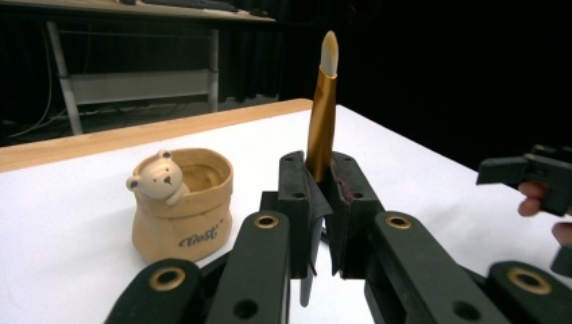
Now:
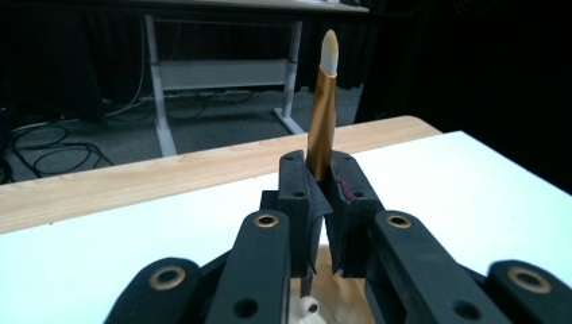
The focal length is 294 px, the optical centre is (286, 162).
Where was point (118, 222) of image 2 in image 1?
[29, 177]
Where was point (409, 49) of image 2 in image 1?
[314, 53]
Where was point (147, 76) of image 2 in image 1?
[57, 92]
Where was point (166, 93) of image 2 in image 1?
[82, 110]
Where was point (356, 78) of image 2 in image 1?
[277, 87]
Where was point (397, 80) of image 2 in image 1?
[308, 81]
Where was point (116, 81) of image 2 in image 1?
[19, 98]
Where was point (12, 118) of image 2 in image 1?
out of view
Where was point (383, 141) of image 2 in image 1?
[278, 115]
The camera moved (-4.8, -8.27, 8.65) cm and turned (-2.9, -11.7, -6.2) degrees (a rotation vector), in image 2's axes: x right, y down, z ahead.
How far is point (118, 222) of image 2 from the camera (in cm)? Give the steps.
Match in image 1: (29, 177)
Lens distortion: small
Corrected for the turn = (29, 177) rotated by (2.9, 11.7, 6.2) degrees = (120, 140)
Parallax in y = 140 − 222 = -82 px
Pixels from centre = 140 − 162 = -22 px
Depth = (focal length × move down − pixels from centre × move ahead) / parallax = (294 × (-8.27) − (-22) × 8.65) / (-82) = (-2431.38 − (-190.3)) / (-82) = -2241.08 / (-82) = 27.3 cm
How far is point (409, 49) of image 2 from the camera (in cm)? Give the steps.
Match in image 1: (314, 53)
Lens distortion: small
Corrected for the turn = (314, 53) rotated by (2.9, 11.7, 6.2) degrees = (391, 37)
Parallax in x = 391 − 409 = -18 px
Pixels from centre = 391 − 286 = 105 px
Depth = (focal length × move right − pixels from centre × move ahead) / parallax = (294 × (-4.8) − 105 × 8.65) / (-18) = (-1411.2 − 908.25) / (-18) = -2319.45 / (-18) = 128.9 cm
